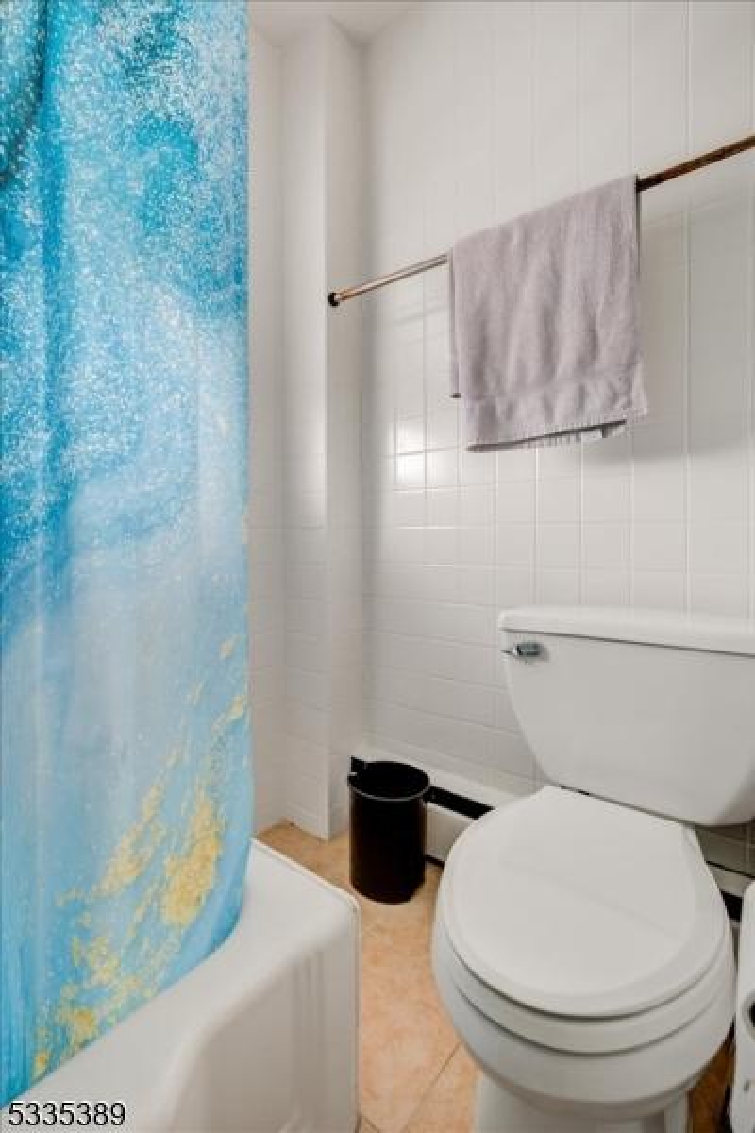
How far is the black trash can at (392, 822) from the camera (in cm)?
135.0
